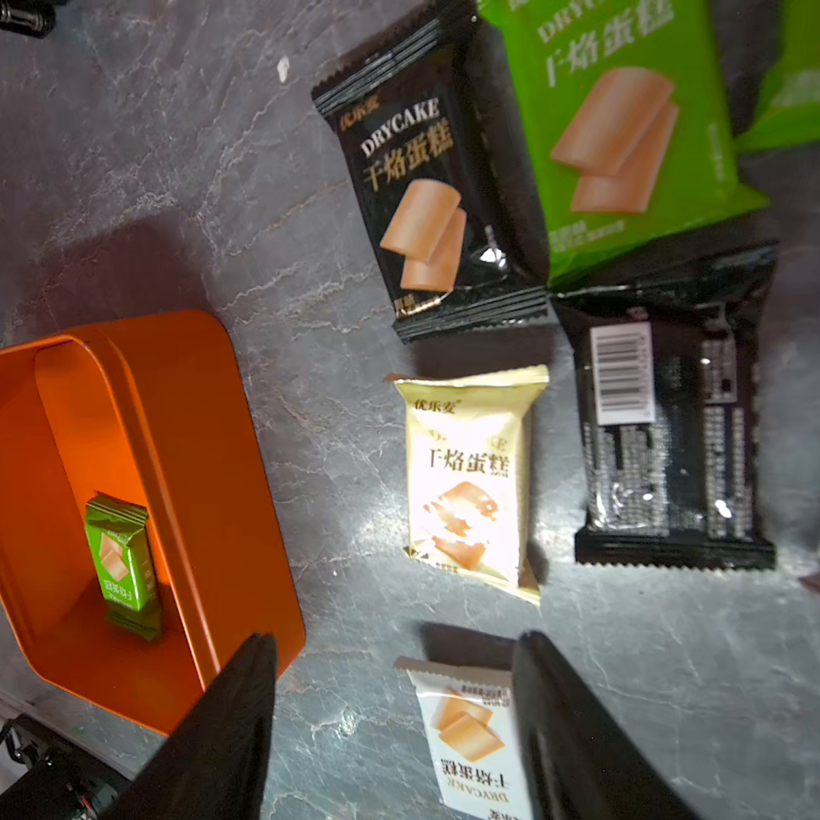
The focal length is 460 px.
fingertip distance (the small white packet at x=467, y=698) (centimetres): 12
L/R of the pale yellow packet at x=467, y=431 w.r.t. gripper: right
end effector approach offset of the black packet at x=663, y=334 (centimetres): 6
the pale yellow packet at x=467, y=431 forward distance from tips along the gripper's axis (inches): 3
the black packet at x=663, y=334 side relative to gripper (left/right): right
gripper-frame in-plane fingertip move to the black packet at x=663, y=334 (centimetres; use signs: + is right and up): (7, 5)
